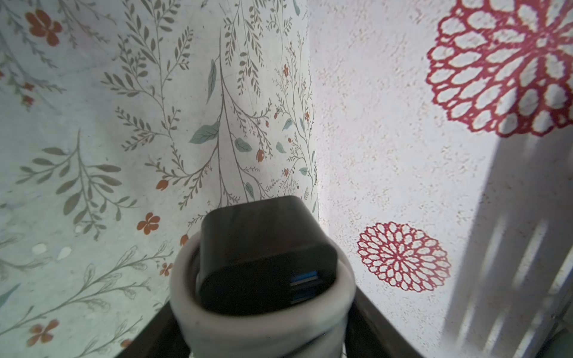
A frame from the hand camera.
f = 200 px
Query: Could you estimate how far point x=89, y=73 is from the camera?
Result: Roughly 12.4 centimetres.
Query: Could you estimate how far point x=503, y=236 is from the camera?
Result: Roughly 31.5 centimetres.
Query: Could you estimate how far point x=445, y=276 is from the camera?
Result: Roughly 39.2 centimetres.
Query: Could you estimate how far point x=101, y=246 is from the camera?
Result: Roughly 13.7 centimetres.
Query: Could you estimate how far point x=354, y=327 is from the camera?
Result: Roughly 7.1 centimetres.
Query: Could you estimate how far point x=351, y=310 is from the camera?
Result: Roughly 7.2 centimetres.
